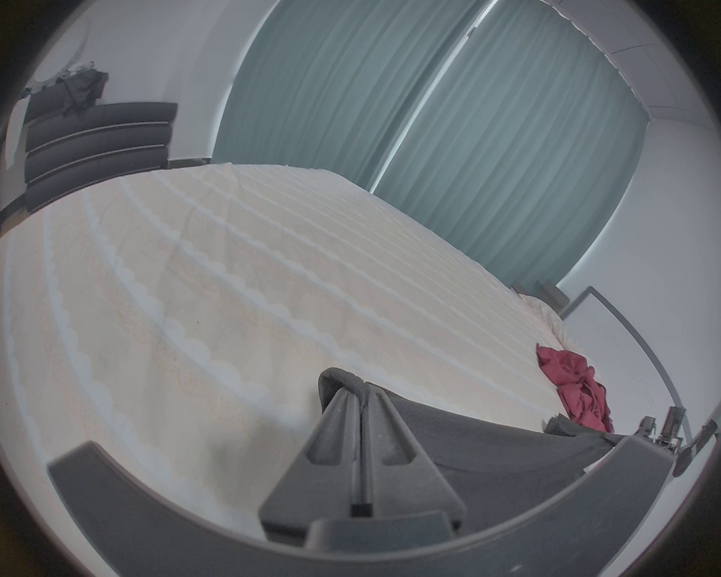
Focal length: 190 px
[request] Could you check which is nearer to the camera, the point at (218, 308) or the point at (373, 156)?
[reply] the point at (218, 308)
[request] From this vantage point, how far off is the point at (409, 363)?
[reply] roughly 0.2 m
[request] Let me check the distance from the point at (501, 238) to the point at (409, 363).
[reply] roughly 1.5 m
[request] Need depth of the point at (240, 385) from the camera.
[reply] roughly 0.1 m
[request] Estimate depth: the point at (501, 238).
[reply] roughly 1.2 m
